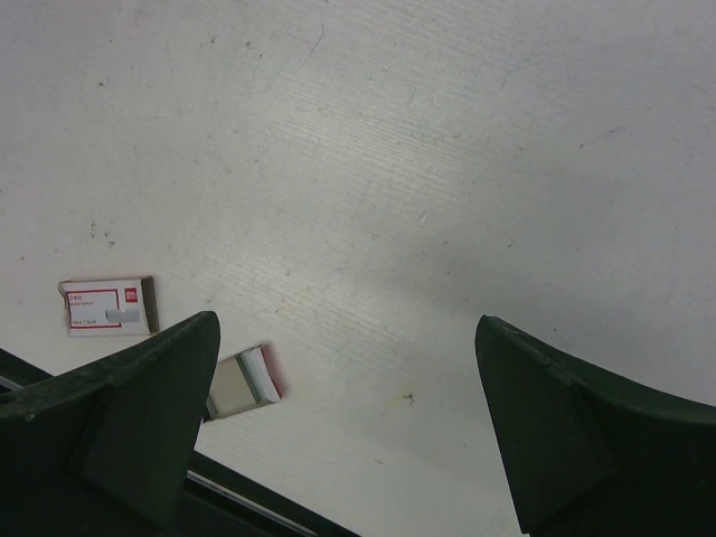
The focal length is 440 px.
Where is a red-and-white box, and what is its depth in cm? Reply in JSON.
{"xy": [105, 307], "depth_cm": 29.9}
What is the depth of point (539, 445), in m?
0.099
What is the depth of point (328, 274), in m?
0.283
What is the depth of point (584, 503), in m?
0.080
